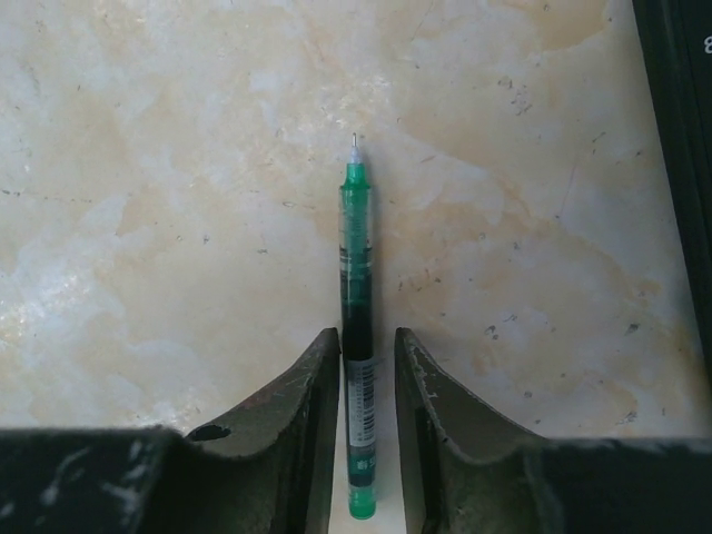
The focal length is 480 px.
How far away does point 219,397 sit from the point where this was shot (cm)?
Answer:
Approximately 16.7 centimetres
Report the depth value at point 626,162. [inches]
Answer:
Approximately 5.0 inches
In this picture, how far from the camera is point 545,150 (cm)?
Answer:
Approximately 13.0 centimetres
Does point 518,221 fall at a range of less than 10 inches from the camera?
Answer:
Yes
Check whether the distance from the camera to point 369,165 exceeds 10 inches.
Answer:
No
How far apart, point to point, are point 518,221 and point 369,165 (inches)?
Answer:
Approximately 1.8 inches
